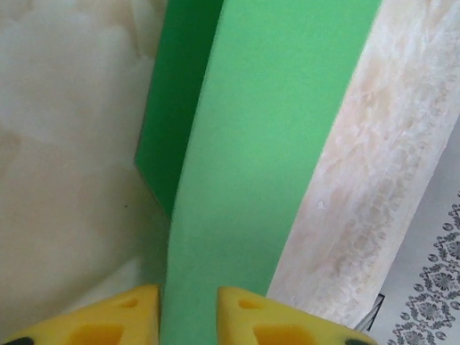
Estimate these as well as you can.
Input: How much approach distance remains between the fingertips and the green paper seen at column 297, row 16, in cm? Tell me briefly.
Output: Approximately 2.9 cm.
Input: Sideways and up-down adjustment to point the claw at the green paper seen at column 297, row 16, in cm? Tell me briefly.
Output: Roughly 2.8 cm to the right and 6.9 cm up.
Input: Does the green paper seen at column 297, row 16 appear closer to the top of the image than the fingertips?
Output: Yes.
